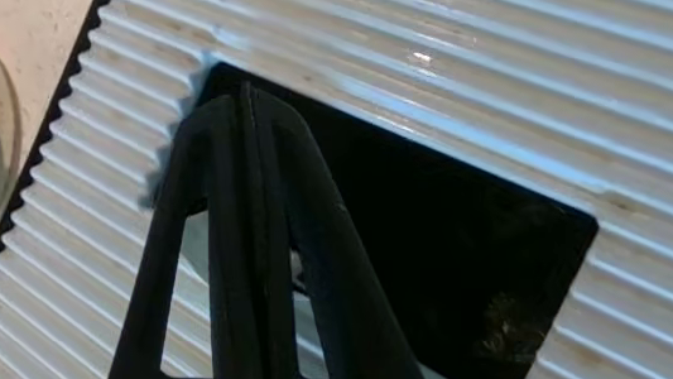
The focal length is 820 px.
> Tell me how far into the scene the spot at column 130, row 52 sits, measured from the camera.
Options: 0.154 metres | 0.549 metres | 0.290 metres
0.154 metres
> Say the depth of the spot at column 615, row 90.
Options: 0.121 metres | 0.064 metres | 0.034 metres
0.121 metres
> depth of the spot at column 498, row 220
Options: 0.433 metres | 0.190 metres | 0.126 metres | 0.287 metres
0.126 metres
